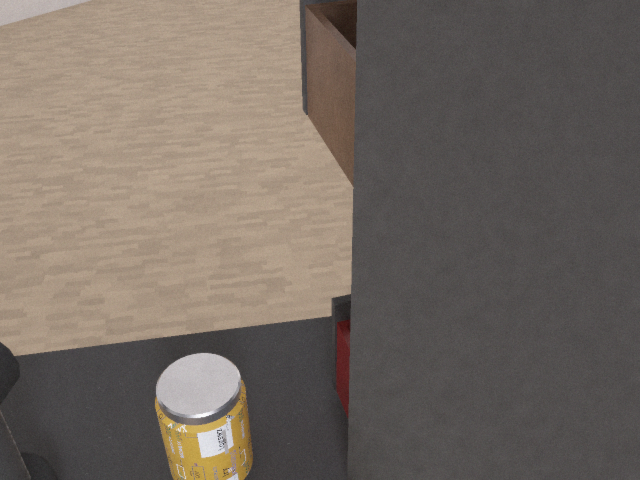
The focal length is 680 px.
Let me know the depth of the jar near (204, 419).
1) 39 cm
2) 64 cm
Answer: 2
Is the separation between point (352, 450) and the camera under 90 cm?
1) No
2) Yes
Answer: 2
Range to point (600, 271)?
1) 5 cm
2) 11 cm
3) 48 cm
4) 23 cm
Answer: 4
Which one is more distant from the lens: point (168, 434) or point (415, 42)?
1) point (168, 434)
2) point (415, 42)
Answer: 1
Which is at less depth: point (303, 202) or point (213, 429)?
1) point (213, 429)
2) point (303, 202)
Answer: 1
Camera distance of point (334, 291)?
1) 113 cm
2) 196 cm
Answer: 2
